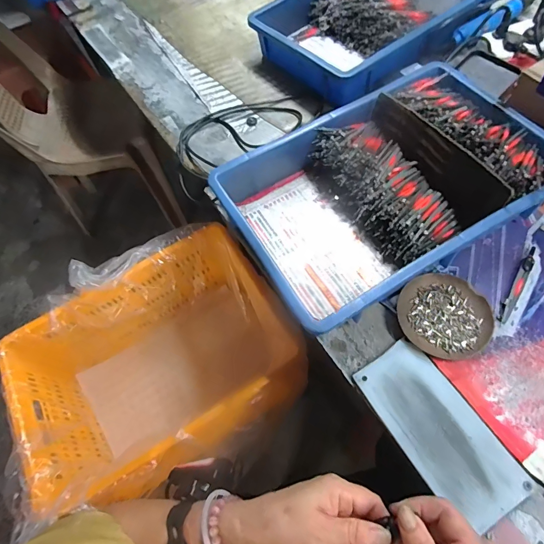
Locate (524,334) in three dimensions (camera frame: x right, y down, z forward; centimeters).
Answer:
(32.1, 8.0, 44.9)

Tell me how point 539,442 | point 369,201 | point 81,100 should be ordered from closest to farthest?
point 539,442 < point 369,201 < point 81,100

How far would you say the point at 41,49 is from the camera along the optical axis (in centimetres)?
125.2

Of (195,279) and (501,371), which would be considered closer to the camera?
(501,371)

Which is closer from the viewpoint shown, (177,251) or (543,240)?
(543,240)

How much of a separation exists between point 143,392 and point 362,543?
0.672 meters

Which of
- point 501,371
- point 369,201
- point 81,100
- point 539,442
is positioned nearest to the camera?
point 539,442

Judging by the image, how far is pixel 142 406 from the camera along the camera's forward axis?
2.712 feet

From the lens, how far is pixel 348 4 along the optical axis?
2.426 feet

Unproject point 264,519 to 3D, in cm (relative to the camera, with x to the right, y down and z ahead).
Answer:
(-0.6, 20.9, 29.5)

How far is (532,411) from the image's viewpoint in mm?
405

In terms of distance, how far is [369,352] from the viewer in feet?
1.501

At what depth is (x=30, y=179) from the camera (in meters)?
1.551

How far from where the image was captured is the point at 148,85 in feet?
2.567

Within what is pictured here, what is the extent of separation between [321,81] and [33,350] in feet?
2.491

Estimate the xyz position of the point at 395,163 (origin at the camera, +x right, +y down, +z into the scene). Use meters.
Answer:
(0.182, -0.158, 0.531)

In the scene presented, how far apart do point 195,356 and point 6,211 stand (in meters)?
1.262

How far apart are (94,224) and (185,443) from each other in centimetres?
122.3

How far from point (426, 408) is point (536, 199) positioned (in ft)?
0.978

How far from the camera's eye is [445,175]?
52.2 cm

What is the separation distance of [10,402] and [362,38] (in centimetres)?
94.2

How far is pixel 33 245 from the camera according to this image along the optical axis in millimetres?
1385
